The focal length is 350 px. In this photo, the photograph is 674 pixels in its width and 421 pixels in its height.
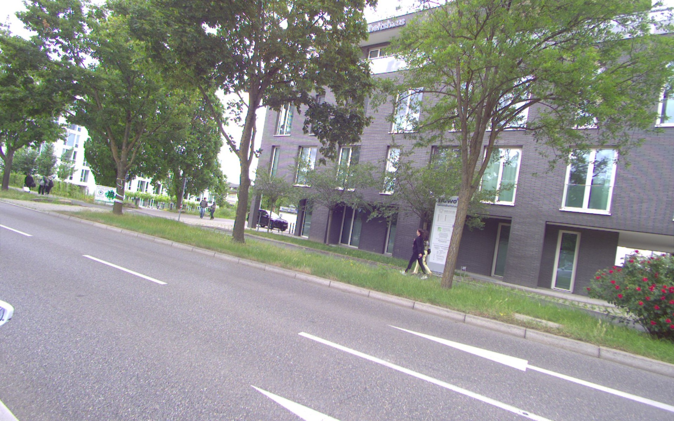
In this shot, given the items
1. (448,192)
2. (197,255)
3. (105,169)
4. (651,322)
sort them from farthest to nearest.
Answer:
(105,169), (448,192), (197,255), (651,322)

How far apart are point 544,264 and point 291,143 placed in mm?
17087

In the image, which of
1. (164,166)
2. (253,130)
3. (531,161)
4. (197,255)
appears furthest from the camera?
(164,166)

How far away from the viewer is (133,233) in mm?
12171

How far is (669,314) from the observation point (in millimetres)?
6191

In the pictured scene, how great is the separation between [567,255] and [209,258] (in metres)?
15.5

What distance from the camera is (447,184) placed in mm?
13374

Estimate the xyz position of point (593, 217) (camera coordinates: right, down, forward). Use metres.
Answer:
(10.45, -0.10, 14.19)

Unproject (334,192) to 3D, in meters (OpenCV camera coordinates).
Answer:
(-0.23, -1.49, 19.35)

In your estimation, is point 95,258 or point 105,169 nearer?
point 95,258

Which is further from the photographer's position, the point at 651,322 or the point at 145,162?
the point at 145,162

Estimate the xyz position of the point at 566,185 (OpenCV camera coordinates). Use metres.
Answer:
(9.87, -1.46, 15.03)

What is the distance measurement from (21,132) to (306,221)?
21879 millimetres

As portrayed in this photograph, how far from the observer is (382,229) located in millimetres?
21362

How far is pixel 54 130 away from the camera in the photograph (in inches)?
1080

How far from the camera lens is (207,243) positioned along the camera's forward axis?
1106 cm

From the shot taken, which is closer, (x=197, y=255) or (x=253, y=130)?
(x=197, y=255)

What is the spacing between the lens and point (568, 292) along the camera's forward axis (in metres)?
15.7

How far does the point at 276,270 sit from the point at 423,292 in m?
3.70

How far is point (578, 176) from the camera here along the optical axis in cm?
1902

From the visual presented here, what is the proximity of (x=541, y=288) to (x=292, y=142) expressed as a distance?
1746cm

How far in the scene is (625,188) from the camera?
13684 millimetres

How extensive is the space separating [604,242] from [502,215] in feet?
13.7
